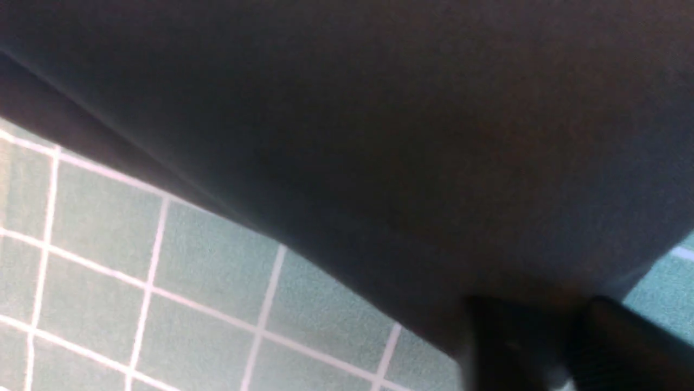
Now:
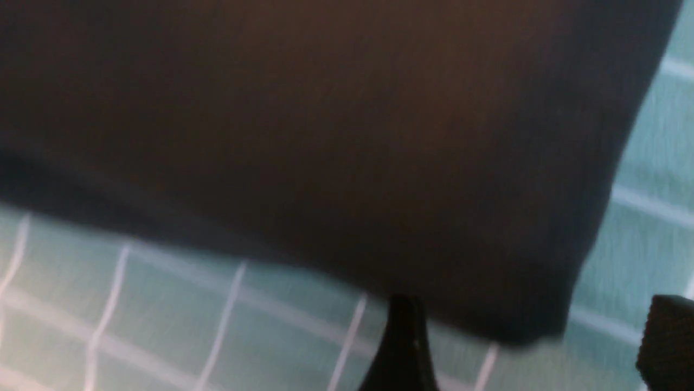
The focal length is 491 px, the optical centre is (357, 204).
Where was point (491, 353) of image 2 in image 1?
out of view
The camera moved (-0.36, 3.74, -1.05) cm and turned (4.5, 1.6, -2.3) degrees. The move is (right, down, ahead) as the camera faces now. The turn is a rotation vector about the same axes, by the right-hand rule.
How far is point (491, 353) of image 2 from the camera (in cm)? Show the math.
Same point in image 1: out of view, so can't triangulate
Estimated depth ≈ 16.8 cm
